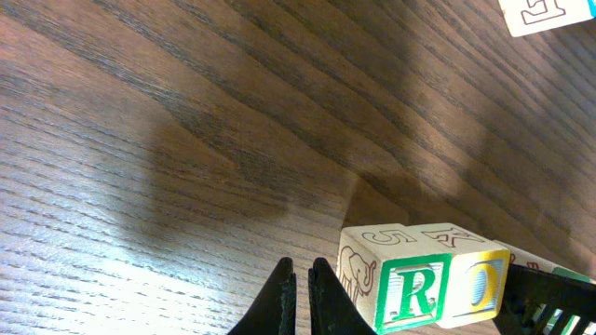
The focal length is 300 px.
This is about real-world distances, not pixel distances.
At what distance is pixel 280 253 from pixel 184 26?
3.39 inches

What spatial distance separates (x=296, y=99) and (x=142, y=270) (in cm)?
8.0

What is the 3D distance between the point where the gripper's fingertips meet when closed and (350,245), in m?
0.03

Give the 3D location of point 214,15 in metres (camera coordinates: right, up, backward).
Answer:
(-0.027, 0.048, -0.096)

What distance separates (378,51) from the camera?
0.12m

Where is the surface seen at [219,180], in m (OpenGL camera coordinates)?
(-0.028, -0.004, -0.105)

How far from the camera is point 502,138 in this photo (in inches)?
5.79

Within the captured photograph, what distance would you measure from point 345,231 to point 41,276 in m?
0.10

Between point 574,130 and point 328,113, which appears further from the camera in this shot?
point 574,130

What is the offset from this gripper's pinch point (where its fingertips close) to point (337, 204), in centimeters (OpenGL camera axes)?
(1.6, 1.9, -2.8)

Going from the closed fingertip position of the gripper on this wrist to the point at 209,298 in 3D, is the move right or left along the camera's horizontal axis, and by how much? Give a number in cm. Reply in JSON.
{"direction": "left", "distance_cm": 3.3}

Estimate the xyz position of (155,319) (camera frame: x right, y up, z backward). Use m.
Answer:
(-0.051, -0.054, -0.107)

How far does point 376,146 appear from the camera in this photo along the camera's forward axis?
124 mm

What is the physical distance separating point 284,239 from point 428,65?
93 millimetres

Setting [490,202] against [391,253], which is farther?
[490,202]

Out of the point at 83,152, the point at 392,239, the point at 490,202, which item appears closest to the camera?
the point at 83,152

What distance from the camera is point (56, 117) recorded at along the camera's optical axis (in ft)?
0.28

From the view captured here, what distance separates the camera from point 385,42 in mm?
117

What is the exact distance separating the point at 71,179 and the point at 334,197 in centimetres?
8.9

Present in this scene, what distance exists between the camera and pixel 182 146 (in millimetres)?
99

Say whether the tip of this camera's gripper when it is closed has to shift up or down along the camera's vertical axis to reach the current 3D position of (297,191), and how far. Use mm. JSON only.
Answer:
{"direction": "up", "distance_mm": 25}

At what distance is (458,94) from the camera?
133mm

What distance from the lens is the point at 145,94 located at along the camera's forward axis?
93 millimetres

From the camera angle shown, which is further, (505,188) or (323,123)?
(505,188)

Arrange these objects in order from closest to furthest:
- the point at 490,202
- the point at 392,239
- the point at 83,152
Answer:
1. the point at 83,152
2. the point at 392,239
3. the point at 490,202

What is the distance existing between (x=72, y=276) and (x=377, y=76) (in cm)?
12.7

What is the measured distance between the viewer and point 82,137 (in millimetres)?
90
